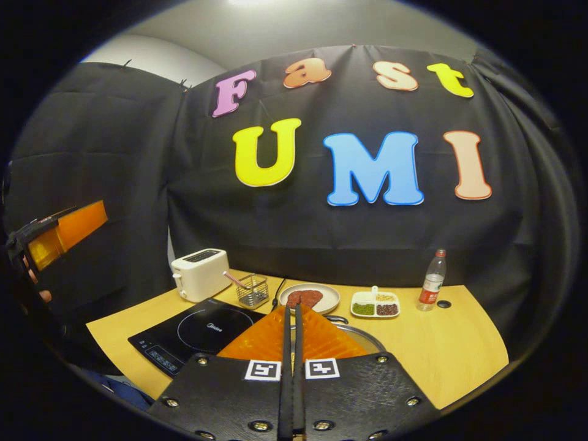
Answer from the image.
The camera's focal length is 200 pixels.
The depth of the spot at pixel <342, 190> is 27.2 inches.
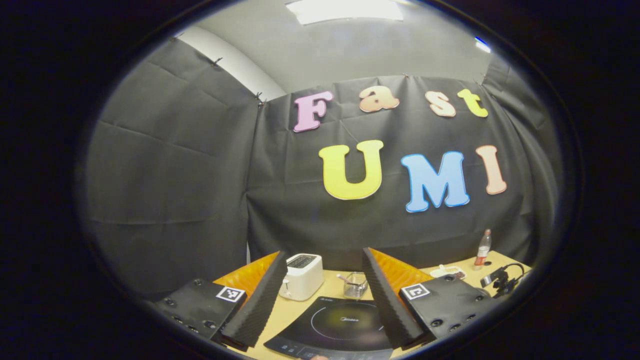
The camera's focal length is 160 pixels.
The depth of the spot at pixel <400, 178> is 29.4 inches.
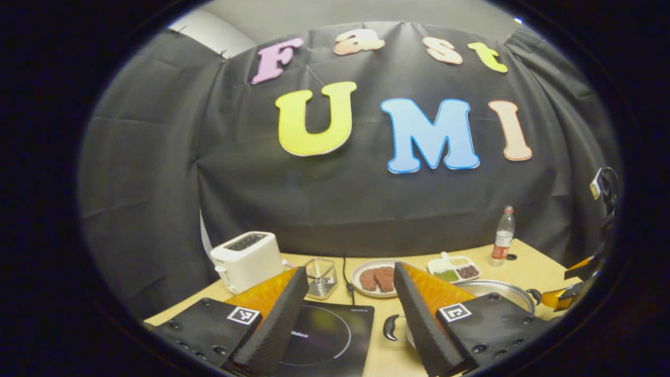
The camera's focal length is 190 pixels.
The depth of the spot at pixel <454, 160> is 22.6 inches.
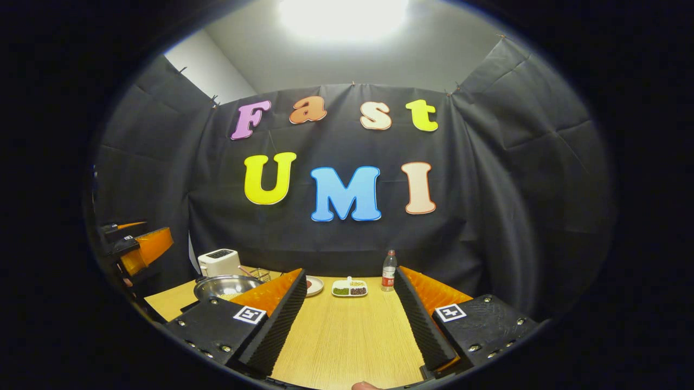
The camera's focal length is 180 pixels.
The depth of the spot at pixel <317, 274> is 33.6 inches.
